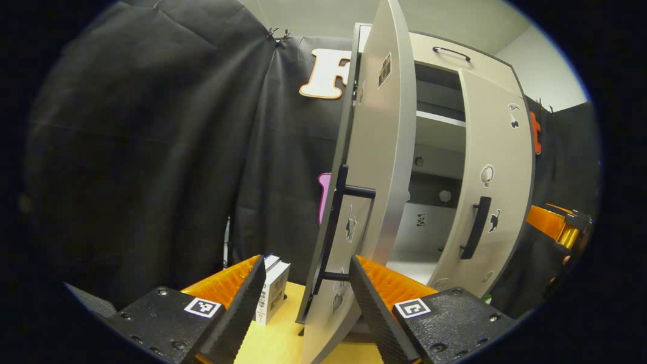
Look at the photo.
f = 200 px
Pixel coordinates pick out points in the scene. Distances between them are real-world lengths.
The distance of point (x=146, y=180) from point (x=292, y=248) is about 61.7 cm.
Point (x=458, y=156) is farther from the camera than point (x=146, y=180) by 25.1 cm.
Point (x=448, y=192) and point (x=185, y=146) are 82.5 cm apart.
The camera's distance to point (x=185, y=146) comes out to 41.6 cm.
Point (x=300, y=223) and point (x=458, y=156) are 66.8 cm apart.
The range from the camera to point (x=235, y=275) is 10.6 cm.
